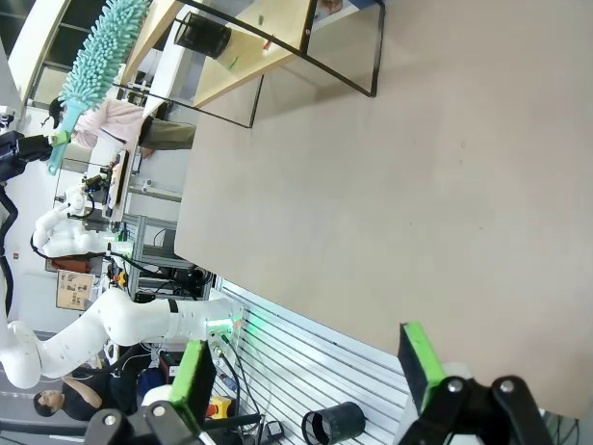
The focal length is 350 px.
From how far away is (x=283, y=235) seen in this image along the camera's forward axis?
66.9cm

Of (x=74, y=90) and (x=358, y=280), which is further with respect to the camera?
(x=74, y=90)

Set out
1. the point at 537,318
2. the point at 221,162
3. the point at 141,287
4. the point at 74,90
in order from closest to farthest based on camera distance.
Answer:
the point at 537,318 → the point at 74,90 → the point at 221,162 → the point at 141,287

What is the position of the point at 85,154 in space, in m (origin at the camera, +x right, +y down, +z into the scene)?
(-3.441, -1.130, 4.857)

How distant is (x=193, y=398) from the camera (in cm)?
10.5

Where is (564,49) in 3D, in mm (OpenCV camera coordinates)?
(320, -210, 286)

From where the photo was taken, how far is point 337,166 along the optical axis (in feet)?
1.890

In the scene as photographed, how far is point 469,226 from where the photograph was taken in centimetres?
37.9

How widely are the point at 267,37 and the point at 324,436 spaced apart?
69.8 centimetres

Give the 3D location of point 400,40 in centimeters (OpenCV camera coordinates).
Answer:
(17.1, -30.0, 50.0)

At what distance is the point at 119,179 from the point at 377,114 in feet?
6.714

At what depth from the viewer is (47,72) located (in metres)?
3.948

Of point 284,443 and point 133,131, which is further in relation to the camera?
point 133,131

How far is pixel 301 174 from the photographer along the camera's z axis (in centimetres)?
65.1

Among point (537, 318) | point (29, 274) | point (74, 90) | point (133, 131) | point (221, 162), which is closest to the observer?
point (537, 318)

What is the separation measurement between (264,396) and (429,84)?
840 mm

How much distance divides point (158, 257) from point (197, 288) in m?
0.423

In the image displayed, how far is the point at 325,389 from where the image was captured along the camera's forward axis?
0.700 m

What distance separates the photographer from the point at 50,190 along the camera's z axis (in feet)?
15.254

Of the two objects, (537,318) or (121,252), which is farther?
(121,252)

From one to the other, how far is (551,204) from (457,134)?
15.5 cm

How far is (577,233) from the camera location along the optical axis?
10.73 inches

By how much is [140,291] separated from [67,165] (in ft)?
12.448
